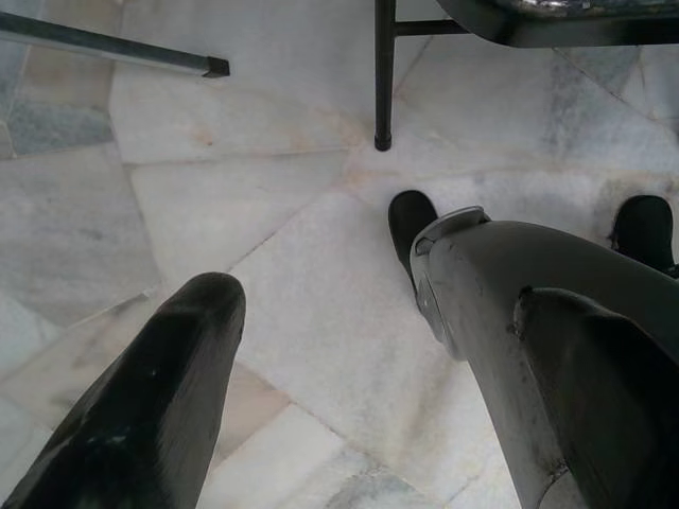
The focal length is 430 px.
the point at [215, 33] camera range - 59.2 centimetres
farther item, the point at [544, 303] vs the point at [625, 136] - the point at [625, 136]
the point at [36, 178] z distance from camera - 64.1 centimetres
